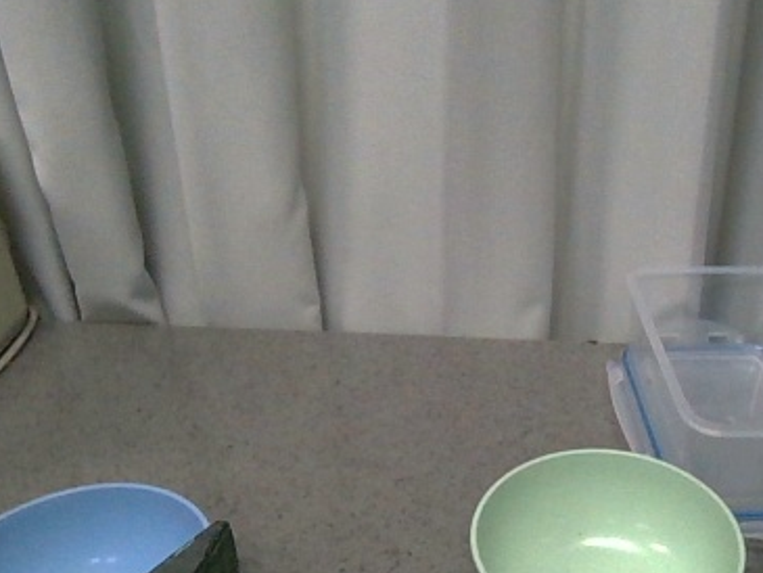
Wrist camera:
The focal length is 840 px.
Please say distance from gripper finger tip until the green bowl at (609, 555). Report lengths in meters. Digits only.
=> 0.39
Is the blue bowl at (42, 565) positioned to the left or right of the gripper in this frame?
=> left
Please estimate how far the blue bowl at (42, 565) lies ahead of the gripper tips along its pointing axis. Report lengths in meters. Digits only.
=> 0.25
